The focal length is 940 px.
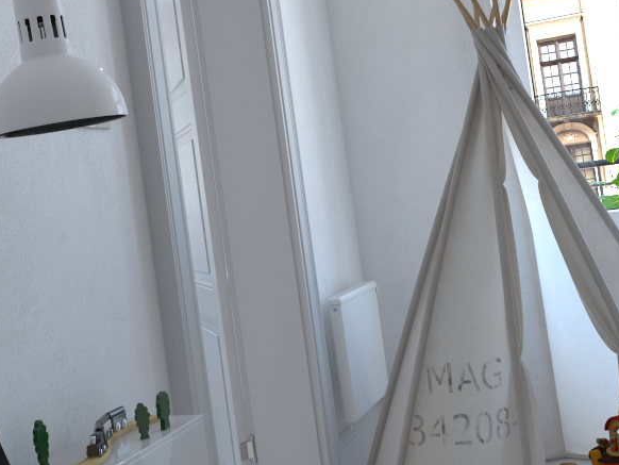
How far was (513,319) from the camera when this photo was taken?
2.49m

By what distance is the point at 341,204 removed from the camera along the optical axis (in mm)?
3490

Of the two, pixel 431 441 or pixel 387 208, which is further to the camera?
pixel 387 208

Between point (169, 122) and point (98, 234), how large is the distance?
37 centimetres

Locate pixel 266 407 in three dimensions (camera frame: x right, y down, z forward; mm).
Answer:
(-134, 534, 2922)

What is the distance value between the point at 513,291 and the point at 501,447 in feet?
1.32

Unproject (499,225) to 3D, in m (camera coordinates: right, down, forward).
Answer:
(0.51, -0.02, 2.58)

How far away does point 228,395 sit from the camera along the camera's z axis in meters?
2.98

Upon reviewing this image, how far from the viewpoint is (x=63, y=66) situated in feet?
4.19

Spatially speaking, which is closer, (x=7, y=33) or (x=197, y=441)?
(x=7, y=33)

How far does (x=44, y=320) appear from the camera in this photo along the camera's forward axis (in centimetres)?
165

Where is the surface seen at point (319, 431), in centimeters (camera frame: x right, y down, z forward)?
(3, 60, 288)

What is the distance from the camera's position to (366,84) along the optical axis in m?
3.59

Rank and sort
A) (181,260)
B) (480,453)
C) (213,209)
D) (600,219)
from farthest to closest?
1. (213,209)
2. (600,219)
3. (480,453)
4. (181,260)

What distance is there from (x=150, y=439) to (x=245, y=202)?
132 centimetres

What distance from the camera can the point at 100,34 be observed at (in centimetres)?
195

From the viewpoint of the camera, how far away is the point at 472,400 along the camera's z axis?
8.52 feet

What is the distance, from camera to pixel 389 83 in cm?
356

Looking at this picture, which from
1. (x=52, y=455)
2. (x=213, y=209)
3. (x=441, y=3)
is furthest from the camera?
(x=441, y=3)

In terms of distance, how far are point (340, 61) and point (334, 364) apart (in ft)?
3.86

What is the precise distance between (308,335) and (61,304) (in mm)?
1259

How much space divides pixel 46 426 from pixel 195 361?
514 mm

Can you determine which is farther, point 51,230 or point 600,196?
point 600,196
